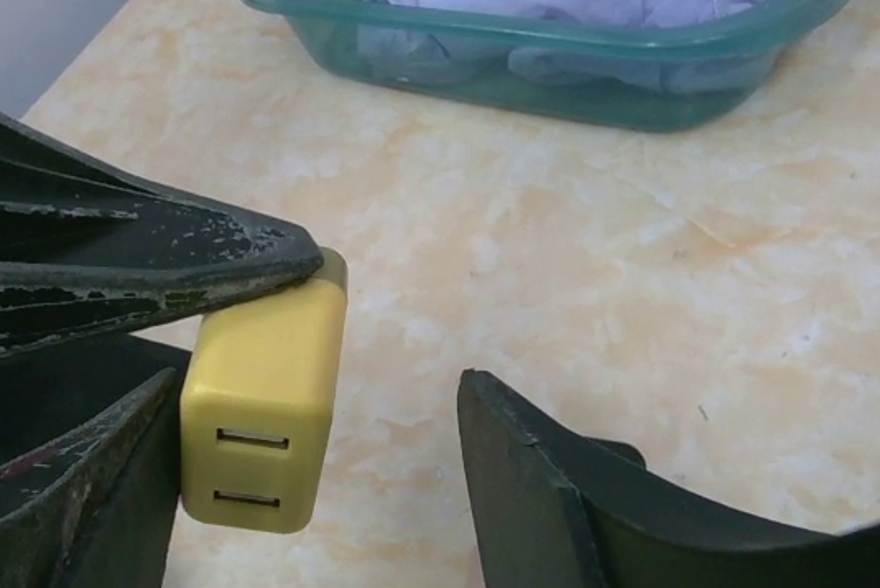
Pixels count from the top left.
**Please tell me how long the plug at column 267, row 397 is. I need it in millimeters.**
43 millimeters

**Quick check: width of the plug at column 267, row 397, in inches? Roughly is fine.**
1 inch

